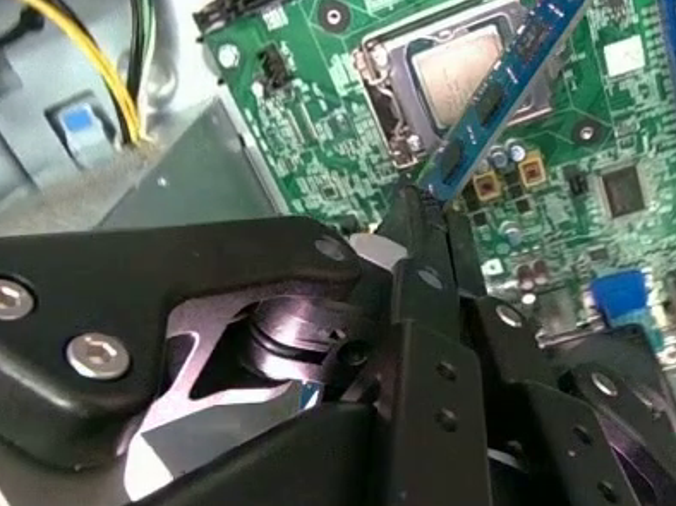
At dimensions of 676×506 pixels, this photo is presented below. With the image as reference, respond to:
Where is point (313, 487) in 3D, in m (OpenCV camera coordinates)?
(-0.003, 0.026, 0.075)

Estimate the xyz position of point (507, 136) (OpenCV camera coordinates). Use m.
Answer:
(0.066, -0.046, 0.265)

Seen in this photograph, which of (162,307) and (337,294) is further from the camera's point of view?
(337,294)

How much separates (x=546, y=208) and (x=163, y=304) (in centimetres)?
22.2

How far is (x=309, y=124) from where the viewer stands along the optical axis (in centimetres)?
27.4

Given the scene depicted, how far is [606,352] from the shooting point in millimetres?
237

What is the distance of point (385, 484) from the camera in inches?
2.81

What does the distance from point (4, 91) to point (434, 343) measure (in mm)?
263

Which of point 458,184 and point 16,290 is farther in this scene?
point 458,184

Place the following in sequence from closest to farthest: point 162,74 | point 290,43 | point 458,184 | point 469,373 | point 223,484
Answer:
point 223,484 → point 469,373 → point 458,184 → point 290,43 → point 162,74

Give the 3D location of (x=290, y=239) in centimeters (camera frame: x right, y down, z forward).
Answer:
(-0.8, -0.2, 11.5)

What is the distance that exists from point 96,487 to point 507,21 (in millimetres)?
216

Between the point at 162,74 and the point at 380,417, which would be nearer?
the point at 380,417

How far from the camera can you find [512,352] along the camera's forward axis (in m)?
0.117

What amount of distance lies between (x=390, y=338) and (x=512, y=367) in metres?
0.025

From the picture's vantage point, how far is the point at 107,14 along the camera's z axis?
27.3cm

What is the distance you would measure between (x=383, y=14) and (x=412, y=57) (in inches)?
0.73

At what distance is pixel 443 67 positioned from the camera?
251mm

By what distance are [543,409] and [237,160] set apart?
0.208 m

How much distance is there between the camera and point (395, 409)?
0.271 feet

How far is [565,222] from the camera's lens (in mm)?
281

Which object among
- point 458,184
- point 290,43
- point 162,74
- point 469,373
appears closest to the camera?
point 469,373

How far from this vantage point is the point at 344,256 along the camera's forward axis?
119 millimetres
